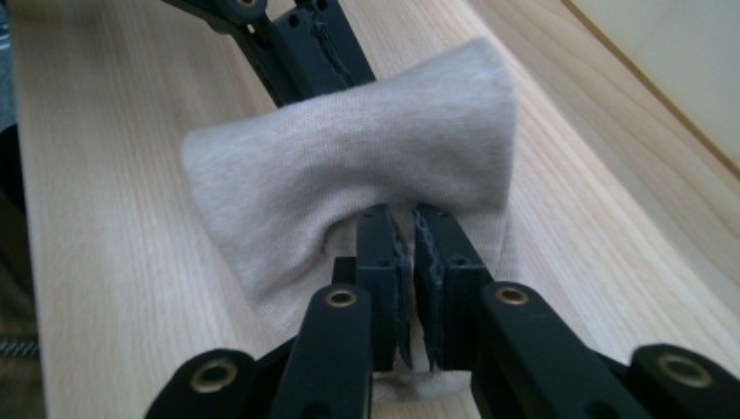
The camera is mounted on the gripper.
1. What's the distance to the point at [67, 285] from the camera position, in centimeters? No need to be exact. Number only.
12
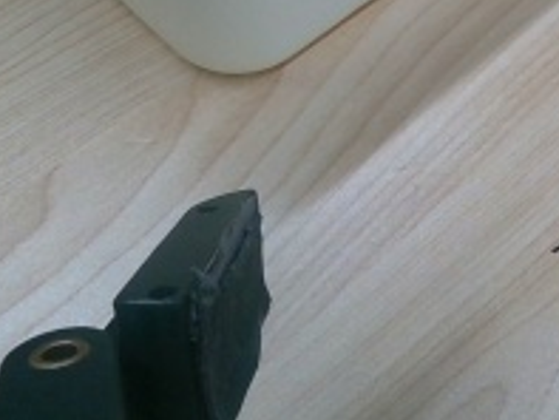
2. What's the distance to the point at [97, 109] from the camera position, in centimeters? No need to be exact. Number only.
20
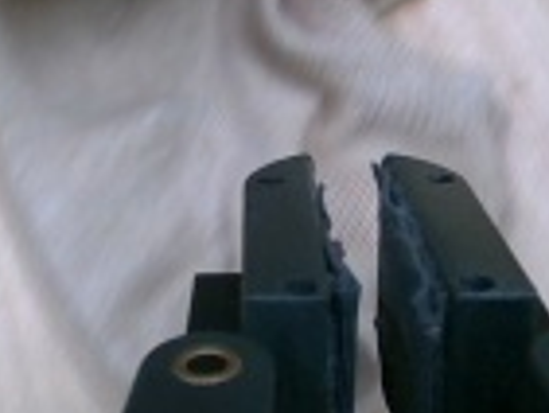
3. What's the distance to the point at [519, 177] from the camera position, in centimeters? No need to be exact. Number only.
14
